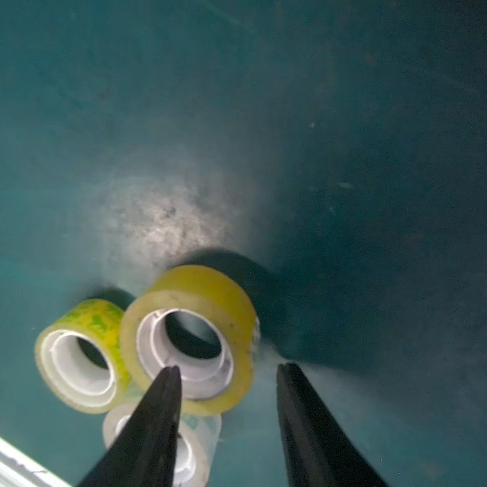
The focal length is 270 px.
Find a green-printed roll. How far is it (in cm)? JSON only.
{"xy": [91, 316], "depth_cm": 11.0}
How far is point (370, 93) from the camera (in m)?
0.077
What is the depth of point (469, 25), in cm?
6.8
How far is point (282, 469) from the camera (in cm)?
12.0
